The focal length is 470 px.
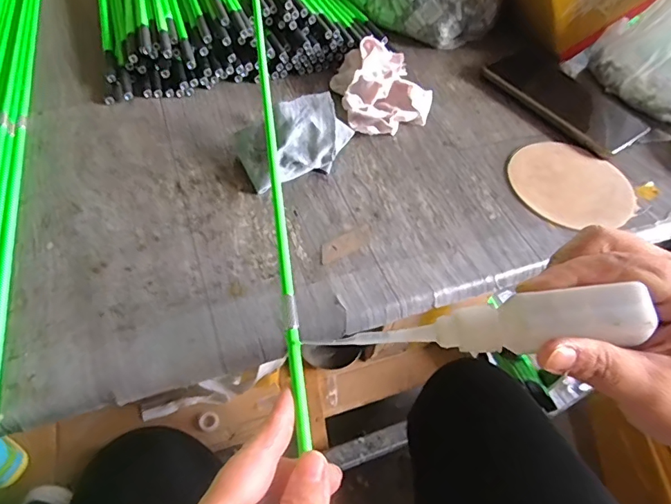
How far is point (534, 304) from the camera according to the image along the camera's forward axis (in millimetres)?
195

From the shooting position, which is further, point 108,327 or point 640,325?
point 108,327

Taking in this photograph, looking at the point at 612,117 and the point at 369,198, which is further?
the point at 612,117

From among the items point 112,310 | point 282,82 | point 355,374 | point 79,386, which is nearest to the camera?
point 79,386

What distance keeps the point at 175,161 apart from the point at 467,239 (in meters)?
0.25

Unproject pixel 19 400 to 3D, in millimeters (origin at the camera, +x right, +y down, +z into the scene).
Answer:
(-181, 85, 268)

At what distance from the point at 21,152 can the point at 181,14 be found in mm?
200

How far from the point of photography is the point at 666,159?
43.8cm

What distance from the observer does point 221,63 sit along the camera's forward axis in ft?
1.46

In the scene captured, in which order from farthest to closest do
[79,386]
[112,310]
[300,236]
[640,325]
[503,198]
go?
[503,198]
[300,236]
[112,310]
[79,386]
[640,325]

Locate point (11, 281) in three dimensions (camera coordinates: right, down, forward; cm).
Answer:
(-21.5, 2.0, 31.1)

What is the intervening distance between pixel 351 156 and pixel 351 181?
0.104 feet

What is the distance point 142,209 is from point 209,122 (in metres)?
0.12

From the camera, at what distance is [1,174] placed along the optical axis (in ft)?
1.19

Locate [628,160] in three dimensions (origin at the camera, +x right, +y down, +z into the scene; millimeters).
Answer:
(267, -84, 427)

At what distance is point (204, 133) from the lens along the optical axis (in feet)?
1.36

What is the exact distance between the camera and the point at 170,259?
13.02 inches

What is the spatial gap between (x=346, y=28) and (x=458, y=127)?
0.16 metres

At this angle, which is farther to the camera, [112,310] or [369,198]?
[369,198]

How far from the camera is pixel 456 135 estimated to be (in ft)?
1.45

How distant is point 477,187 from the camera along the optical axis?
15.74 inches

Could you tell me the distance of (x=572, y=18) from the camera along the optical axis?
18.86 inches

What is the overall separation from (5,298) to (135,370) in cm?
10.3
